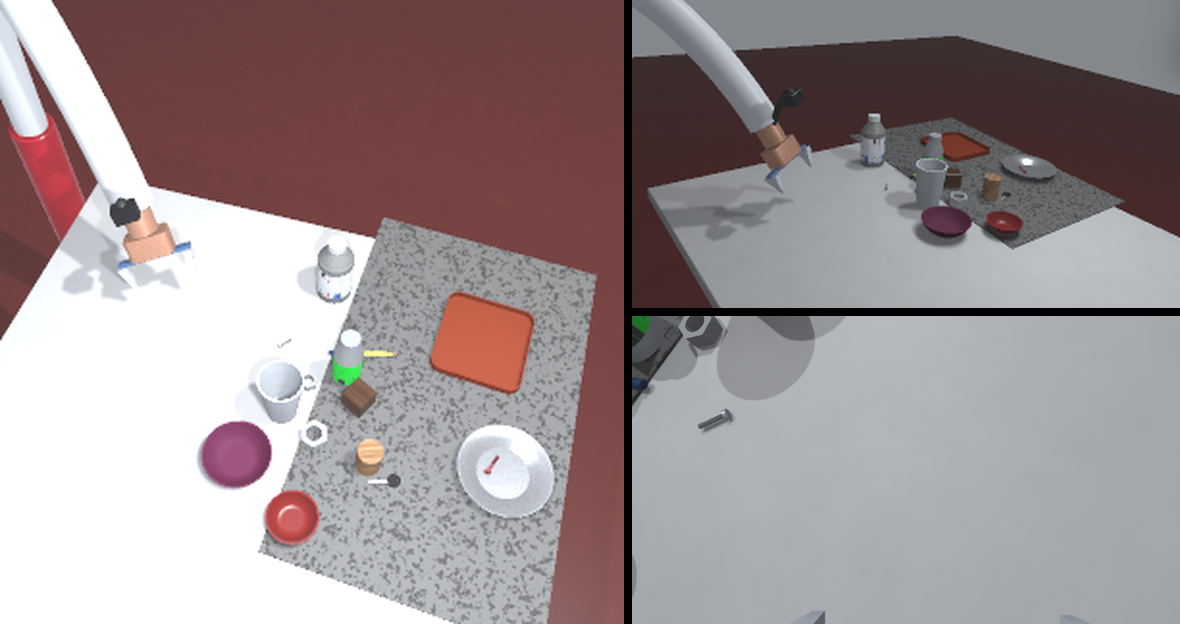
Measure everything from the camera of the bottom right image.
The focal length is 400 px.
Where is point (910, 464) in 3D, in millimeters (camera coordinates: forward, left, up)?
(252, -3, 4)

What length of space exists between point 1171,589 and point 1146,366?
0.13 meters

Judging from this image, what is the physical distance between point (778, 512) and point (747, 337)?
5.71 inches

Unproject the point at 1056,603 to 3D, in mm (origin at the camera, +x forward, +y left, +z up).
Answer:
(212, -81, -72)

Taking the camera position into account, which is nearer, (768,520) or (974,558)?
(974,558)

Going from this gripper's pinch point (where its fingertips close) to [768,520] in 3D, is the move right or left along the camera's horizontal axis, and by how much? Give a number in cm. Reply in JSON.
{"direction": "left", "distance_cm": 10.5}

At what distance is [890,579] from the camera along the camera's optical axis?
235 mm

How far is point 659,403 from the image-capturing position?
12.27 inches

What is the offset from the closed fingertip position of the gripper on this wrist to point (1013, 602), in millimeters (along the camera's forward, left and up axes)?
(56, -44, -12)

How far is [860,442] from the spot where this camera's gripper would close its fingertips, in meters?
0.14

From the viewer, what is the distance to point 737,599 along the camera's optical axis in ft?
0.83

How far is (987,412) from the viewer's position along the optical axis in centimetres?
24.9

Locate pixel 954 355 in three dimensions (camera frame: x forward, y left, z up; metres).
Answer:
(0.265, -0.032, 0.076)

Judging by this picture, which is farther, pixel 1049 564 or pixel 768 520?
pixel 768 520

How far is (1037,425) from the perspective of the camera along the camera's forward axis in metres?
0.24

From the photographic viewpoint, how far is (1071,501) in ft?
0.74

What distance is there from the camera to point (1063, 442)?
234 millimetres

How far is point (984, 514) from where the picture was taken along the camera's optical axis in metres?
0.23

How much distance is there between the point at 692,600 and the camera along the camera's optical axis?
26.0 cm

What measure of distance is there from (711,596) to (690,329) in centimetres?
20.6

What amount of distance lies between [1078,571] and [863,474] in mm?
139

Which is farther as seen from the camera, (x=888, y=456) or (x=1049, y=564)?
(x=888, y=456)

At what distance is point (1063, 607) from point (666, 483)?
0.28 m

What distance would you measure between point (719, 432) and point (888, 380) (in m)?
0.13
